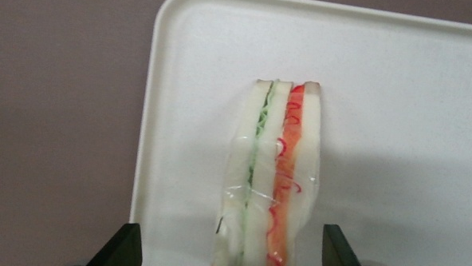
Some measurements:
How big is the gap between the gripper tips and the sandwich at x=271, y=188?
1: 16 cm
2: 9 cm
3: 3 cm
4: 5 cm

3: 3 cm

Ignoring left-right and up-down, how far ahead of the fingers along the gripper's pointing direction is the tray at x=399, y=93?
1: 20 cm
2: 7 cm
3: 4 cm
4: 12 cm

2: 7 cm

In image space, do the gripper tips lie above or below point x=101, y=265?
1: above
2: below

1: above

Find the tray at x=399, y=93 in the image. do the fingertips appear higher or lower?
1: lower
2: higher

1: lower

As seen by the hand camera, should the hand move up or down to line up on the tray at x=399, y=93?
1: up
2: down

1: up

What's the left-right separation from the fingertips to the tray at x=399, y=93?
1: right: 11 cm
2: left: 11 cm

1: right: 11 cm

